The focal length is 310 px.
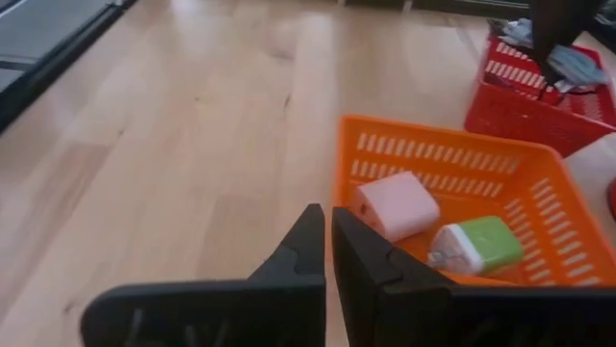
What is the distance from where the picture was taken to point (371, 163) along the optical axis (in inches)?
9.40

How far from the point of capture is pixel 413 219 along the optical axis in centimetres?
20.5

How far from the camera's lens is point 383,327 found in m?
0.062

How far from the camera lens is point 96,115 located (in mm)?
280

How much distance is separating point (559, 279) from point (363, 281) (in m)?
0.187

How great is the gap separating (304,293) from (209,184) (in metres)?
0.218

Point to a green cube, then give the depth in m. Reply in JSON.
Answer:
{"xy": [478, 245], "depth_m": 0.186}

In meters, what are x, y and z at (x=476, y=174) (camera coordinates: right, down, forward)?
(0.129, 0.001, 0.236)

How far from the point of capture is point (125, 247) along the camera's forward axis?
0.200m

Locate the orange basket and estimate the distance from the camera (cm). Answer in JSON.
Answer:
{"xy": [539, 201], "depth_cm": 21.4}

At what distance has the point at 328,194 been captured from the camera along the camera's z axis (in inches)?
9.67

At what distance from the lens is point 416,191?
0.708 feet

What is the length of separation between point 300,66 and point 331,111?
0.086 metres

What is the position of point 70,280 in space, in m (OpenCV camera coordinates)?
(-0.140, 0.063, 0.184)

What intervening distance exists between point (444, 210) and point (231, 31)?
340 mm

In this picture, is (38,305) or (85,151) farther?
(85,151)

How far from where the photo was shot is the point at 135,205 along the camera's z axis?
0.727ft

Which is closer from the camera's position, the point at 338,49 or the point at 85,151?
the point at 85,151

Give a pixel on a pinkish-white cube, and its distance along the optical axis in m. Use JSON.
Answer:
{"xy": [397, 204], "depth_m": 0.208}

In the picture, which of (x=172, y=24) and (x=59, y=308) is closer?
(x=59, y=308)
